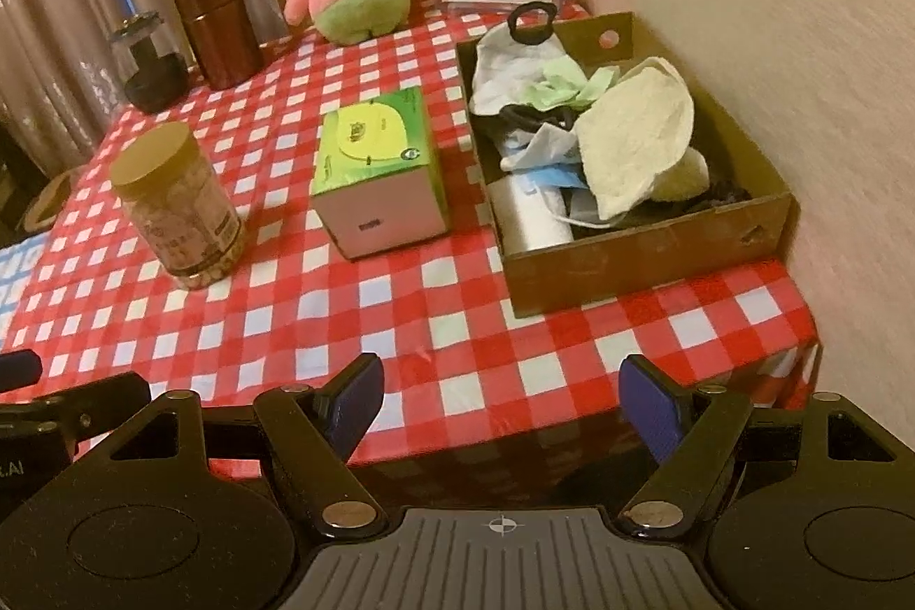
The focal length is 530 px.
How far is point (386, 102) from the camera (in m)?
0.45
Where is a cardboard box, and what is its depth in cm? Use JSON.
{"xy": [650, 255], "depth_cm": 34.5}
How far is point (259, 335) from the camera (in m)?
0.40
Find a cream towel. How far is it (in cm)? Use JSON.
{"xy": [636, 136], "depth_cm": 36.2}
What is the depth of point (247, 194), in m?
0.54
